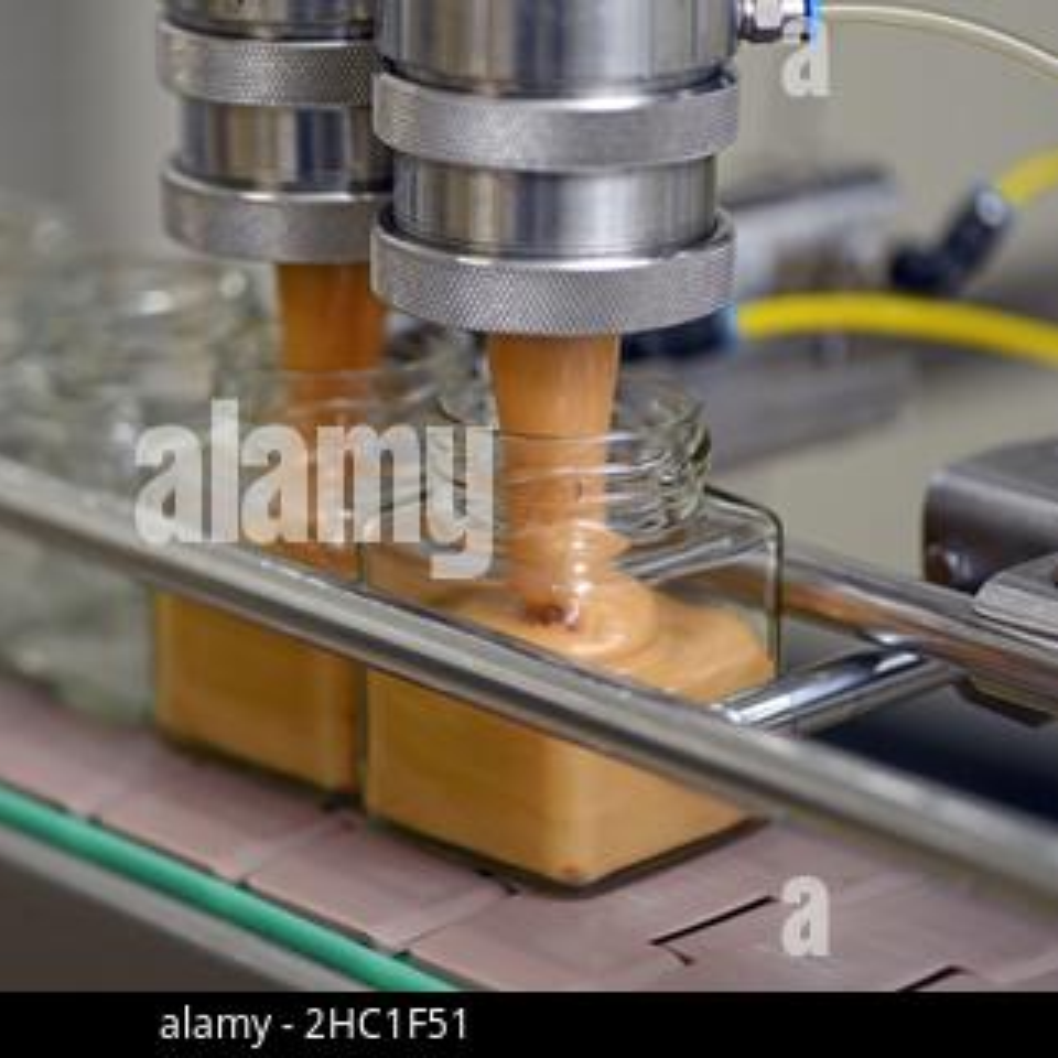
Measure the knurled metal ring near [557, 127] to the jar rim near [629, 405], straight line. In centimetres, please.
9.5
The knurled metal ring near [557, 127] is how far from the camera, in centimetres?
83.8
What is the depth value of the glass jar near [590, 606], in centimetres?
88.7
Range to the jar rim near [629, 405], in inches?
36.0
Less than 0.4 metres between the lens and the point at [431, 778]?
nope
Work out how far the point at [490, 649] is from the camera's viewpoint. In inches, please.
33.5
